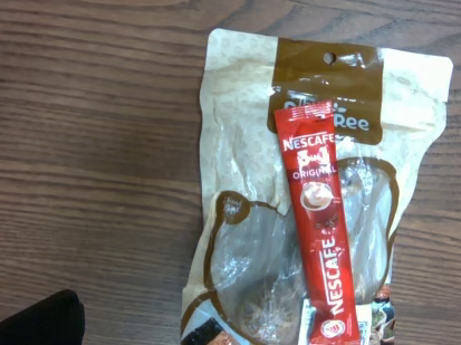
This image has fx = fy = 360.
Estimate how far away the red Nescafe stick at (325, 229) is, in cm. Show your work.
Physical size ≈ 2.8 cm
Endpoints: (298, 234), (345, 226)
Size in the image = √((345 - 298)² + (234 - 226)²) = 48 px
Depth = focal length · physical size / size in the image = 360 · 2.8 / 48 = 21.0 cm
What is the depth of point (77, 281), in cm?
25.0
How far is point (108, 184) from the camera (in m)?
0.241
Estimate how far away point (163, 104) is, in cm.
23.4
